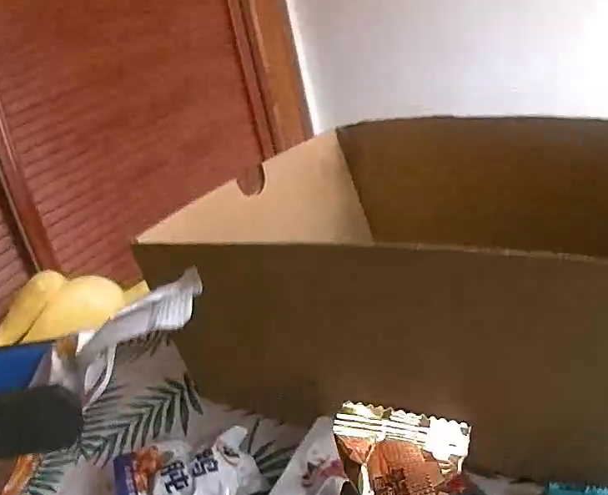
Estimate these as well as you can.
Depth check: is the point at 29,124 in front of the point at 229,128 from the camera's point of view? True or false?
True.
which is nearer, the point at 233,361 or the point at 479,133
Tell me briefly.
It's the point at 233,361.
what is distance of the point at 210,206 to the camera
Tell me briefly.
35.3 centimeters, roughly.
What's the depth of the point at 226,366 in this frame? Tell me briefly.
That's 30.4 centimeters.
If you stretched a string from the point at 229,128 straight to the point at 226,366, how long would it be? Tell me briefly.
approx 106.0 centimeters
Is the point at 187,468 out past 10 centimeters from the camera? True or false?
True.
